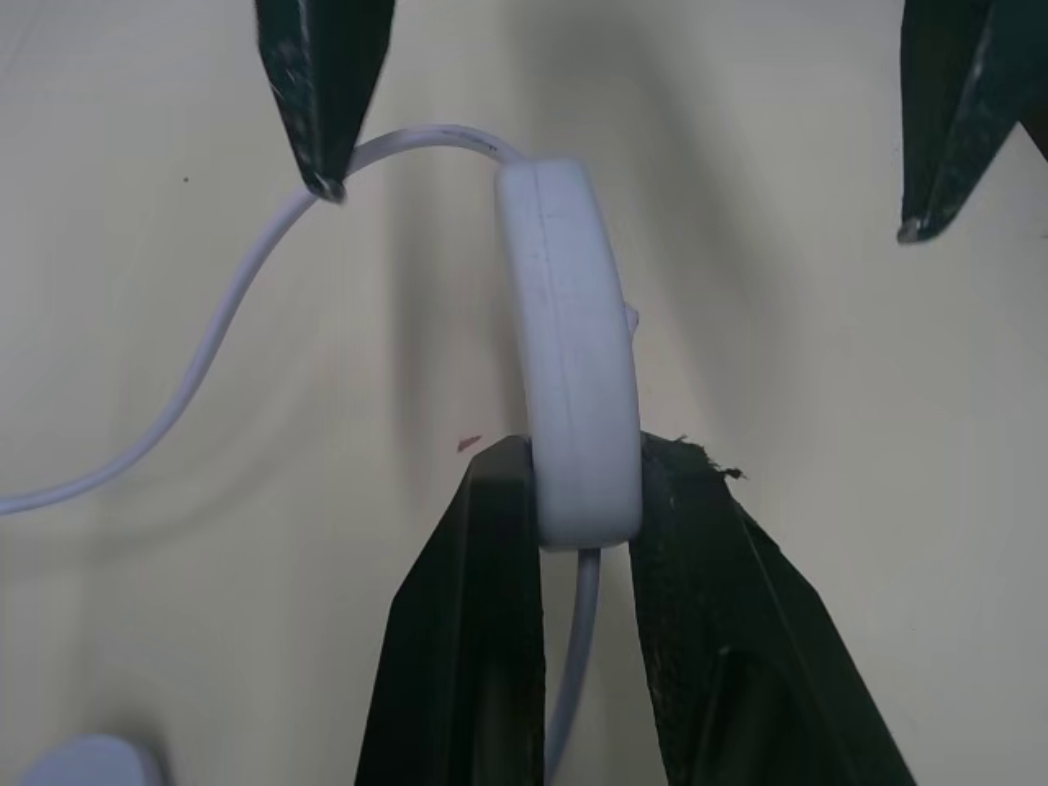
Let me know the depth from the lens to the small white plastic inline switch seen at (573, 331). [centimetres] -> Around 7.9 centimetres.
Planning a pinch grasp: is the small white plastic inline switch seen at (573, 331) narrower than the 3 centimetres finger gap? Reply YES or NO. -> YES.
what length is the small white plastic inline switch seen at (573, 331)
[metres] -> 0.052 metres.
